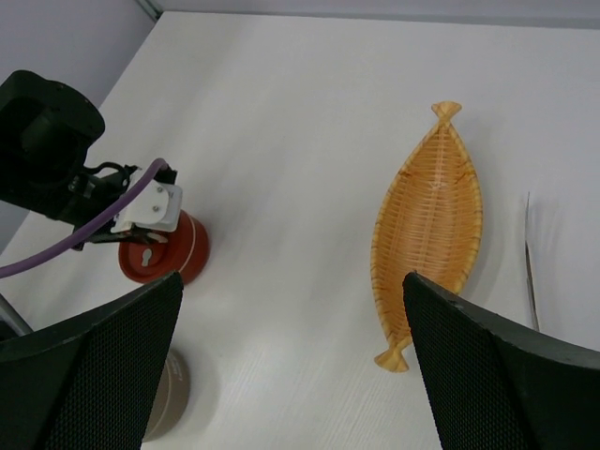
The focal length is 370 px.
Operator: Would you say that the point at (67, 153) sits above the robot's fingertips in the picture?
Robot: Yes
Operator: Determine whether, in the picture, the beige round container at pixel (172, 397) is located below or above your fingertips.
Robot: Below
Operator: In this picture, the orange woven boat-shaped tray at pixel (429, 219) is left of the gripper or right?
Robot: Right
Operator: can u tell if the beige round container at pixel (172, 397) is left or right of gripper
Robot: Left
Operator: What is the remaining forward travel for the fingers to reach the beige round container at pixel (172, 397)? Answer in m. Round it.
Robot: 0.04m
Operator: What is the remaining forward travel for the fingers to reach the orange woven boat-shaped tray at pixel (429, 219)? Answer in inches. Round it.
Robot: 7in
